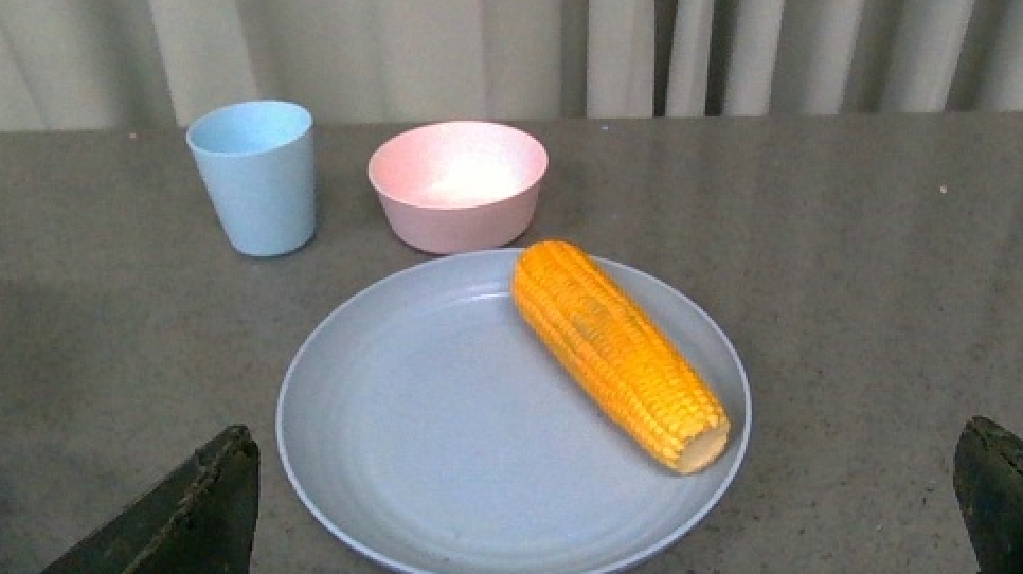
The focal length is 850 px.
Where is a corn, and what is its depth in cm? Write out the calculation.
Pixel: (606, 342)
Endpoints: (582, 388), (654, 322)
Size in pixels = sqrt((654 - 582)**2 + (388 - 322)**2) = 98 px
Actual size ~ 4.8 cm
Distance = focal length * actual size / size in pixels = 850 * 4.8 / 98 = 41.6 cm
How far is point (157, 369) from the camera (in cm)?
47.1
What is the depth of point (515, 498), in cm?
38.6
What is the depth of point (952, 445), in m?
0.417
